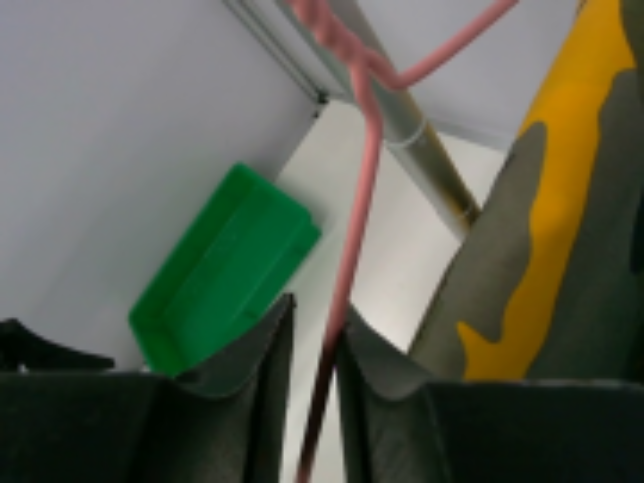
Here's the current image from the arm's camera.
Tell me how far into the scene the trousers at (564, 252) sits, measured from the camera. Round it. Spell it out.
sixteen centimetres
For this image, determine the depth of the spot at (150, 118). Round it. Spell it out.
sixty-four centimetres
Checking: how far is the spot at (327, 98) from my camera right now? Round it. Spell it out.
seventy-eight centimetres
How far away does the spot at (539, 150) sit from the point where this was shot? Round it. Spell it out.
seventeen centimetres
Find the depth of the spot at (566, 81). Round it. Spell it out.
seventeen centimetres
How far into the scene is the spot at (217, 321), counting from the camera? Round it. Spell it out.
sixty-nine centimetres
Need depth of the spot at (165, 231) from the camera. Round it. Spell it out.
seventy-four centimetres
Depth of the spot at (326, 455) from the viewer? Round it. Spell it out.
forty-nine centimetres
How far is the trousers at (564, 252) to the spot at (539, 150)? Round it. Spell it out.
four centimetres
